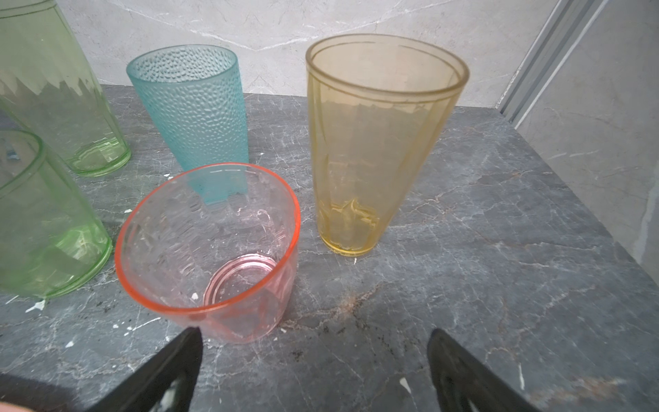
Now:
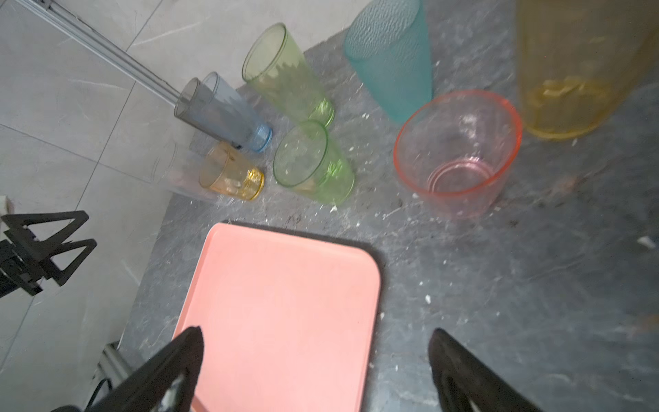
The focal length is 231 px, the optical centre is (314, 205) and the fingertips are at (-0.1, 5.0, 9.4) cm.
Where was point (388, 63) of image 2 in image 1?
[177, 103]
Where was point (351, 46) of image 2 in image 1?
[138, 66]
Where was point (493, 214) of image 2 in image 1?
[278, 339]
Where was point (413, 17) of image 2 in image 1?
[222, 70]
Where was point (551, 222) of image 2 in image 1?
[332, 355]
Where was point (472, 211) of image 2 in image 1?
[252, 332]
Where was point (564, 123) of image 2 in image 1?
[347, 239]
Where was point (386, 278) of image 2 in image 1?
out of view
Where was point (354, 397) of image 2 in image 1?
out of view
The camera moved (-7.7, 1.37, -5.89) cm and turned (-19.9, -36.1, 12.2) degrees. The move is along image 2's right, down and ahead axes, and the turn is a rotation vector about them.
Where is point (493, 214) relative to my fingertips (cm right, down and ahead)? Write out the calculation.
Same point in image 1: (278, 339)
Lens distortion: small
With the camera's turn undone = (278, 339) rotated by (19.9, 36.1, -12.2) degrees = (450, 244)
Shift in x = 450 - 493 = -43 px
Pixels from centre = 450 - 314 = 136 px
Depth = (focal length · move right - pixels from centre · move ahead) / shift = (231 · (-7.7) - 136 · (-5.89)) / (-43) = (-1778.7 - (-801.04)) / (-43) = -977.66 / (-43) = 22.7 cm
Right of the camera ≈ 17.7 cm
Down from the camera ≈ 0.8 cm
From the fingertips = (right, down, depth) - fingertips = (17.7, 0.8, 22.7) - (-0.1, 5.0, 9.4) = (17.8, -4.2, 13.3) cm
Between the fingers? no
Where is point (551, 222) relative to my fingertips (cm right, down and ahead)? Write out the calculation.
Same point in image 1: (332, 355)
Lens distortion: small, but non-square pixels can throw off triangulation
Depth ≈ 19.5 cm
Right of the camera ≈ 20.1 cm
Down from the camera ≈ 1.3 cm
From the fingertips = (right, down, depth) - fingertips = (20.1, 1.3, 19.5) - (-0.1, 5.0, 9.4) = (20.2, -3.7, 10.1) cm
Between the fingers? no
